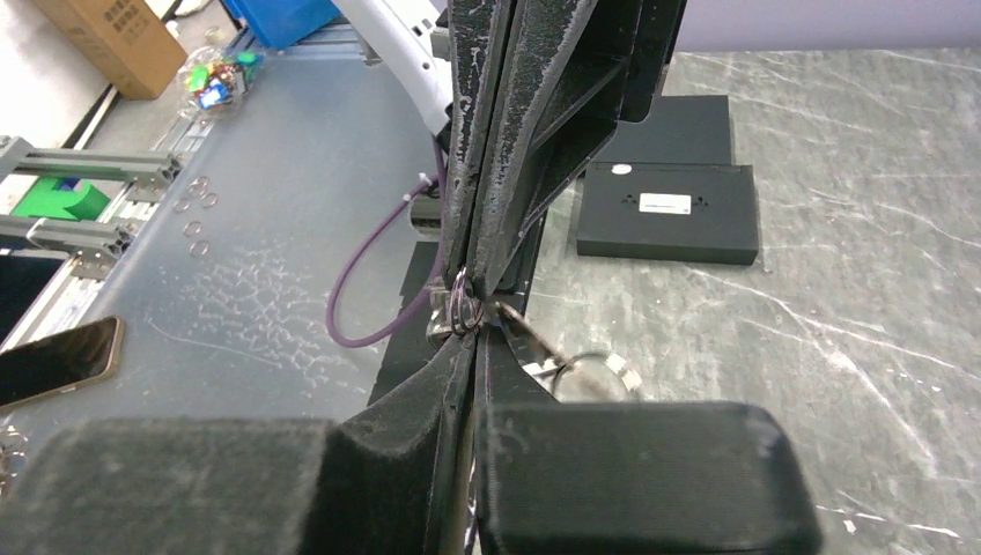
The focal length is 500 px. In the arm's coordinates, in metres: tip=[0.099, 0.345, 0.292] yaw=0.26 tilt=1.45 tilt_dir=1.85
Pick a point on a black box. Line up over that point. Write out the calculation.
Black box: at (665, 211)
Spot straight below the gripper: (480, 338)
Error right in the picture ~ 0.119 m
Error up in the picture ~ 0.242 m
Picture right, in the arm's axes = (cos(yaw), sin(yaw)) = (cos(0.26), sin(0.26)) = (0.966, 0.257)
Picture up, in the arm's axes = (-sin(yaw), cos(yaw)) = (-0.257, 0.966)
Move = error right * picture right + error up * picture up = 0.119 * (0.966, 0.257) + 0.242 * (-0.257, 0.966) = (0.053, 0.264) m
New position = tip + move = (0.099, 0.345) + (0.053, 0.264) = (0.152, 0.609) m
Length of the move = sqrt(0.053**2 + 0.264**2) = 0.269 m
Lined up to begin with (within 0.02 m)? 0.269 >= 0.02, so no
